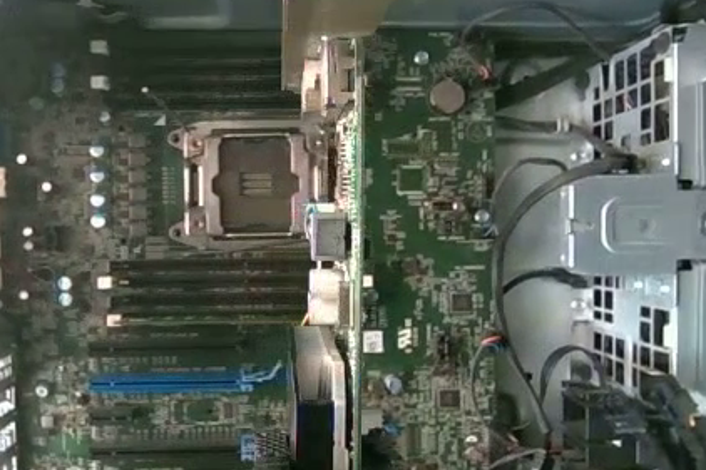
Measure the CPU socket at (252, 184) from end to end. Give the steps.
Actual size ≈ 8.2 cm
Endpoints: (184, 184), (325, 184)
Apparent size = 325 - 184 = 141 px
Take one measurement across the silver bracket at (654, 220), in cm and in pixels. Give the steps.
Actual size ≈ 4.8 cm
Endpoints: (654, 174), (654, 273)
Apparent size = 273 - 174 = 99 px
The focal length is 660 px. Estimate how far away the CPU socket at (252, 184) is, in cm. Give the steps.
Distance from the camera = focal length * actual size / apparent size = 660 * 8.2 / 141 = 38.4 cm
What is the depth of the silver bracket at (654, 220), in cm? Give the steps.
Distance from the camera = focal length * actual size / apparent size = 660 * 4.8 / 99 = 32.0 cm
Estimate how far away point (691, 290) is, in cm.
31.9
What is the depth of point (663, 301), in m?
0.329
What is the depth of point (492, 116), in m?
0.395
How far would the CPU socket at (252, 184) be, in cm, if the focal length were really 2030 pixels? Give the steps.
Distance from the camera = focal length * actual size / apparent size = 2030 * 8.2 / 141 = 118.1 cm
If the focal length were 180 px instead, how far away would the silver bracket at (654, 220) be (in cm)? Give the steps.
Distance from the camera = focal length * actual size / apparent size = 180 * 4.8 / 99 = 8.7 cm
